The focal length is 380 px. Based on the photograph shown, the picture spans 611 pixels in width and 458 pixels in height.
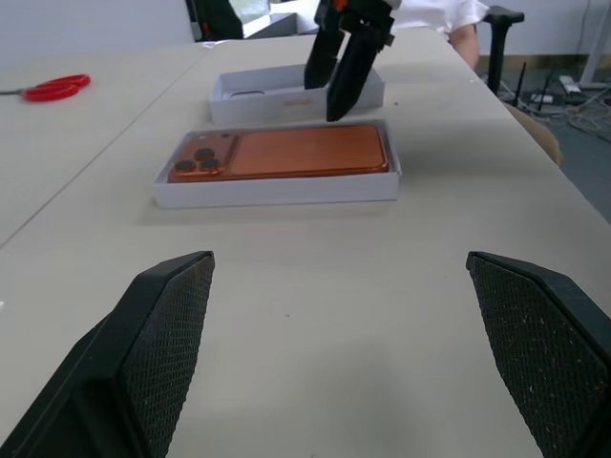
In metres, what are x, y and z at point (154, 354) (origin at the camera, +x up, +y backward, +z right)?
(-0.022, -0.065, -0.027)

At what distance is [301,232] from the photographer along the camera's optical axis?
0.237 meters

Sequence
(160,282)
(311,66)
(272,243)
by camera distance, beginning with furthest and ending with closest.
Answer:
(311,66) → (272,243) → (160,282)

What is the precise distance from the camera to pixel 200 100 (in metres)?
0.451

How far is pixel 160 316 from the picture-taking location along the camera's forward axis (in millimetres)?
68

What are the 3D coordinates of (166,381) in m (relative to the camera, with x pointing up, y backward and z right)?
(-0.028, -0.070, -0.026)

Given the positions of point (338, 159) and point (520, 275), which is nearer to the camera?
point (520, 275)

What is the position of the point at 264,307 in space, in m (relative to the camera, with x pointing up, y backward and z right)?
(-0.038, -0.188, -0.021)

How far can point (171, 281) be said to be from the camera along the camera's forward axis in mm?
74

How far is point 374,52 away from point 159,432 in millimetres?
292

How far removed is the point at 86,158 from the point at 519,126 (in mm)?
396

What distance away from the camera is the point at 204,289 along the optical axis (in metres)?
0.096

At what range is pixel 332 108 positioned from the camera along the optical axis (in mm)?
320

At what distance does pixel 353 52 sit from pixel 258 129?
0.097 metres

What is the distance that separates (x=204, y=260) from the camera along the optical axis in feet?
0.313

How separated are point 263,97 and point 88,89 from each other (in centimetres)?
32.3

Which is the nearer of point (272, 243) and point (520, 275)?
point (520, 275)

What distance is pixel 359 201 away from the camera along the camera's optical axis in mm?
258

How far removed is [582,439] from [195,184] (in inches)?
9.43

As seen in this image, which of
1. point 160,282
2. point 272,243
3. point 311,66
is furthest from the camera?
point 311,66

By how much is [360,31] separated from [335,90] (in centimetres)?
4.9

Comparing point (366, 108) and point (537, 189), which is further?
point (366, 108)

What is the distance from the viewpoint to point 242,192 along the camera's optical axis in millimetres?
259
